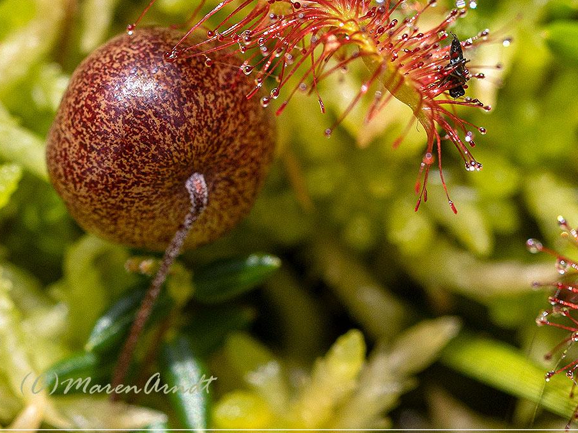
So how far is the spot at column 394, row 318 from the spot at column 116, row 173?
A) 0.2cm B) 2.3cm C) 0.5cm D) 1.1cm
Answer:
B
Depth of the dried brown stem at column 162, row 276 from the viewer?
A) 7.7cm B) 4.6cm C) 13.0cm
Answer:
B
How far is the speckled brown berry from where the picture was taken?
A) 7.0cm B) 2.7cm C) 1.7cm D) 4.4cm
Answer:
D
